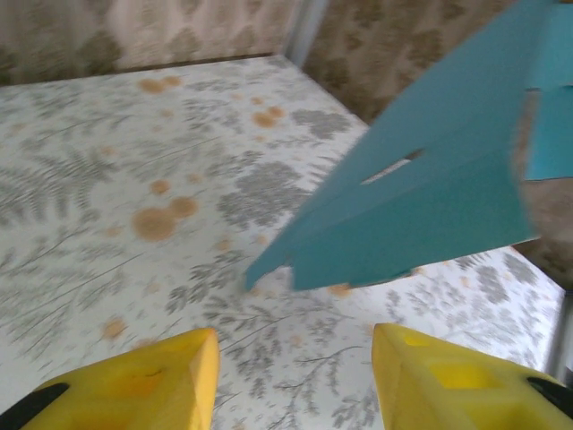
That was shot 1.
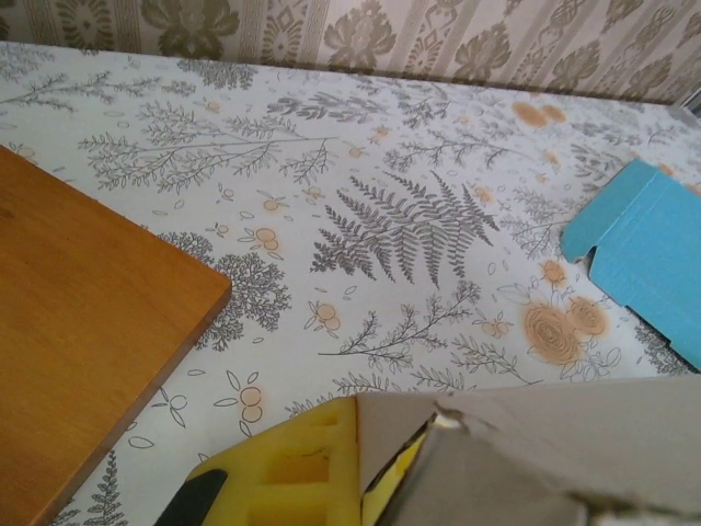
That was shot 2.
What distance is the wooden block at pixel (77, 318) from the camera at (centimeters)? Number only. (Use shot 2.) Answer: 17.9
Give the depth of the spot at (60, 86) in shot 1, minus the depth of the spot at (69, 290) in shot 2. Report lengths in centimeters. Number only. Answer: 28.1
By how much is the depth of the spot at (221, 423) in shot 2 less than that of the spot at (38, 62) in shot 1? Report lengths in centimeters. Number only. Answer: 26.2
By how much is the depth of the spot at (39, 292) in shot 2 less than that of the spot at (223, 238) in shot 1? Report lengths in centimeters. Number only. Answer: 22.0
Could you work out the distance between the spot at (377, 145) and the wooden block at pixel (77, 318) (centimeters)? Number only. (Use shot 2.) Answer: 23.9
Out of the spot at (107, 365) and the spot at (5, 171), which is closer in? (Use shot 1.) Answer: spot at (107, 365)
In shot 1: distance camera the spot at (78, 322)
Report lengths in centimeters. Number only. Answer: 29.3
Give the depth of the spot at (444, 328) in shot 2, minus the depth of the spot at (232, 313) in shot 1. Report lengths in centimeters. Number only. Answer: -9.0
